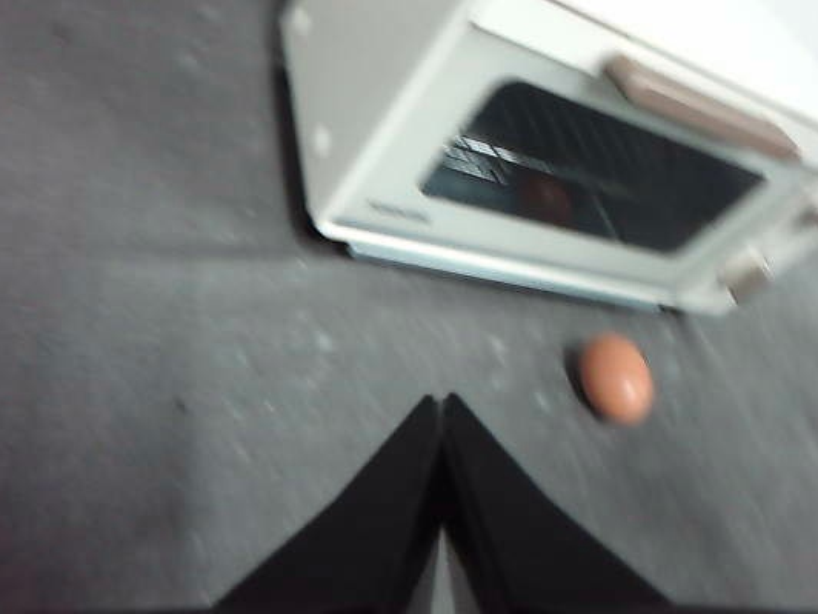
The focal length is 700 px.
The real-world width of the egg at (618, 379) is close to 4 centimeters.
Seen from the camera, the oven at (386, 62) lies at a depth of 34 centimeters.
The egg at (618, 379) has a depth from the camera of 44 centimeters.
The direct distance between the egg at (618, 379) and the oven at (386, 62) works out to 24 centimeters.
